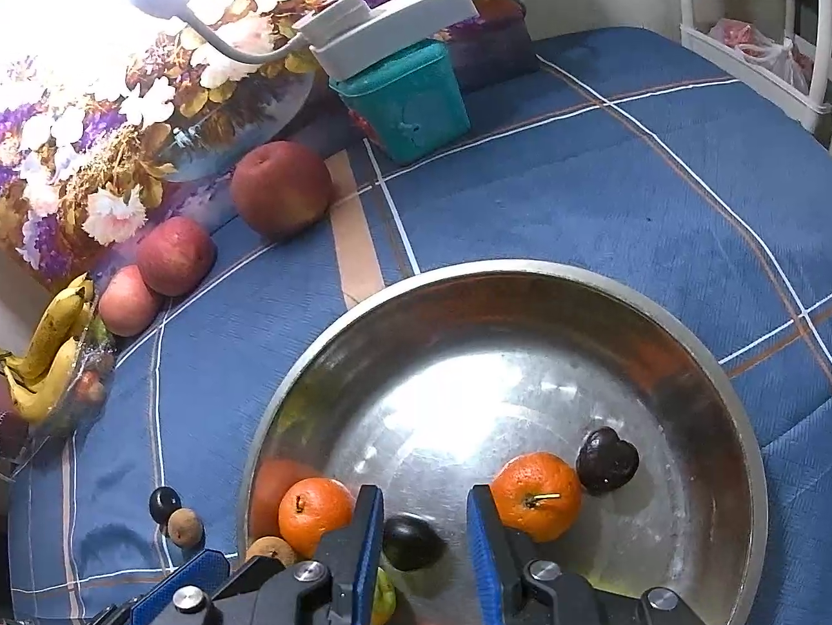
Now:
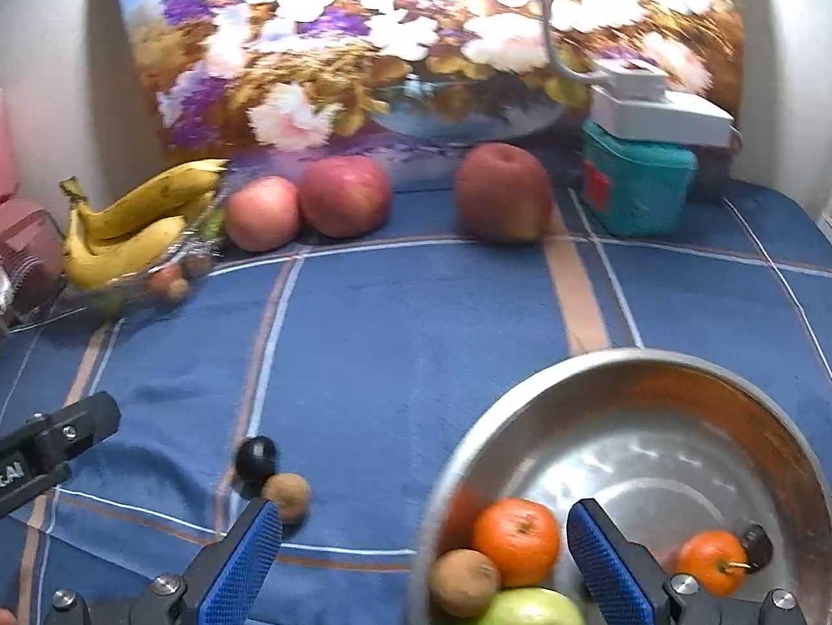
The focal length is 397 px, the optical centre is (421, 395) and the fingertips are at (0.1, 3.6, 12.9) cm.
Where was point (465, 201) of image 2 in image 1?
[245, 217]
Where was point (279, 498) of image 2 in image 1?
[175, 531]
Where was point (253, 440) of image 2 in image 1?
[155, 492]
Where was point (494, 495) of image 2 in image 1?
[299, 479]
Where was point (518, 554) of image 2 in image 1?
[301, 532]
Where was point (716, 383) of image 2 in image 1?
[503, 280]
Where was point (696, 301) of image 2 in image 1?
[498, 188]
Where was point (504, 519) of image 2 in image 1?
[288, 504]
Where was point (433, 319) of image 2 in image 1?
[248, 338]
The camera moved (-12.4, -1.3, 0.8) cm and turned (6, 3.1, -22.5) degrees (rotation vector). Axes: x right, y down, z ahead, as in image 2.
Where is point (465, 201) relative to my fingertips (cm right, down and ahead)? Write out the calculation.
Match in image 1: (245, 217)
Lens distortion: too large to triangulate
Depth ≈ 26.3 cm
Right of the camera ≈ 3.2 cm
Down from the camera ≈ -14.1 cm
Offset = (right, down, depth) - fingertips = (3.2, -14.1, 26.3) - (0.1, 3.6, 12.9) = (3.1, -17.7, 13.4) cm
Is that point where the fingertips would close? no
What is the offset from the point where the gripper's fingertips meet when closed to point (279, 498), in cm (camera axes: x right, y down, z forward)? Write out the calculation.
Match in image 1: (175, 531)
Lens distortion: too large to triangulate
Depth ≈ 18.4 cm
Right of the camera ≈ -7.1 cm
Down from the camera ≈ 5.1 cm
Offset = (right, down, depth) - fingertips = (-7.1, 5.1, 18.4) - (0.1, 3.6, 12.9) = (-7.2, 1.5, 5.5) cm
Is that point where the fingertips would close? no
